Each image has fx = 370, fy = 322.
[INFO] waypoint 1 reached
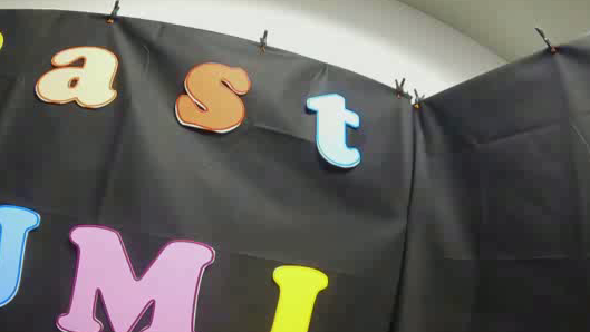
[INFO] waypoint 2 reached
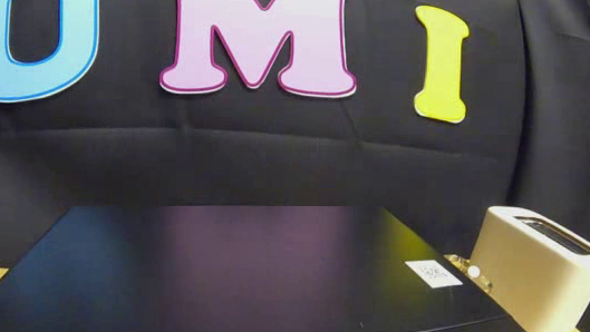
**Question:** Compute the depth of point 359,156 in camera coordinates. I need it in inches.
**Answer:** 28.4 in

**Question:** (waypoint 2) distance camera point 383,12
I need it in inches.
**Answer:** 26.7 in

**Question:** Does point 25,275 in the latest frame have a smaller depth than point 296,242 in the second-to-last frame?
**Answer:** Yes

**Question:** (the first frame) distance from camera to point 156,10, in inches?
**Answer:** 44.8 in

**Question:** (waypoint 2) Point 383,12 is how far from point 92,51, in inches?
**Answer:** 22.0 in

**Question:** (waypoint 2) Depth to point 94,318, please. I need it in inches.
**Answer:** 5.8 in

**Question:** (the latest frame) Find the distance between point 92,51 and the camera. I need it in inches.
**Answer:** 21.2 in

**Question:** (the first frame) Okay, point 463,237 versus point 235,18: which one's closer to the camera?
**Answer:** Point 463,237

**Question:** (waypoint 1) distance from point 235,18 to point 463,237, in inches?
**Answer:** 44.1 in

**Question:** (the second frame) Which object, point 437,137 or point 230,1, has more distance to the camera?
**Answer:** Point 437,137

